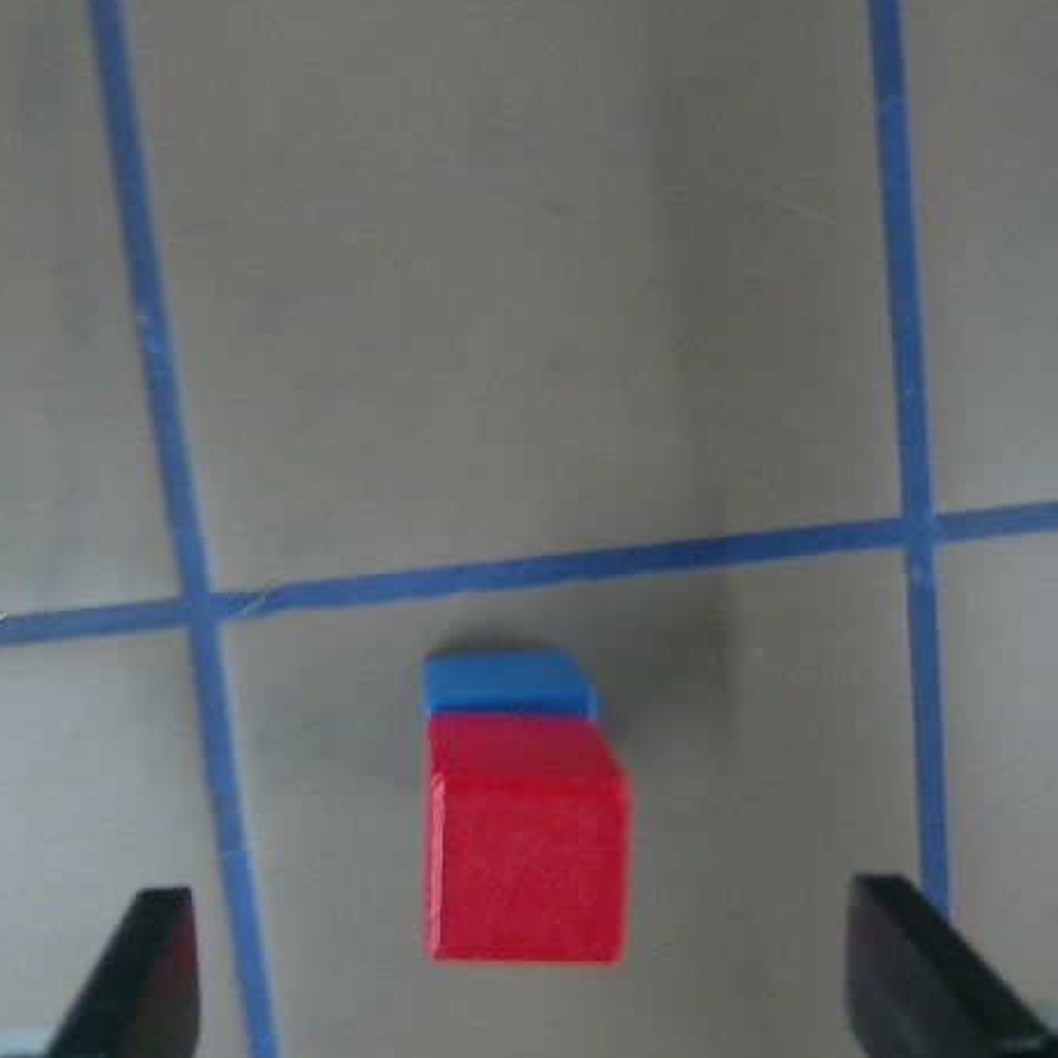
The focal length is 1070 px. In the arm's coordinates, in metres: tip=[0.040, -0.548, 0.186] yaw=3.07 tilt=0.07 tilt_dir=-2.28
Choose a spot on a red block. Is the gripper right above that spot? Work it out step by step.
Red block: pixel (526, 789)
Spot straight below the gripper: (458, 687)
Gap right in the image ≈ 0.013 m
Gap up in the image ≈ -0.014 m
Image right, in the arm's axes = (cos(yaw), sin(yaw)) = (cos(3.07), sin(3.07)) = (-0.997, 0.072)
Image up, in the arm's axes = (-sin(yaw), cos(yaw)) = (-0.072, -0.997)
Move = gap right * image right + gap up * image up = 0.013 * (-0.997, 0.072) + (-0.014) * (-0.072, -0.997) = (-0.012, 0.015) m
Target = tip + move = (0.040, -0.548) + (-0.012, 0.015) = (0.028, -0.533) m
Length of the move = sqrt((-0.012)^2 + 0.015^2) = 0.019 m
Lined up (within 0.02 m)? 0.019 < 0.02, so yes
